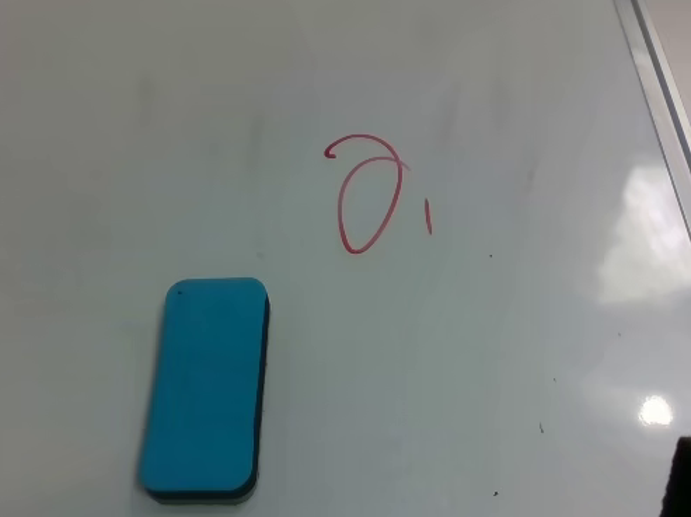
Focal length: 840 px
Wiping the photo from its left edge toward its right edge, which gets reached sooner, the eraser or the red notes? the eraser
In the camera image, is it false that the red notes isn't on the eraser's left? no
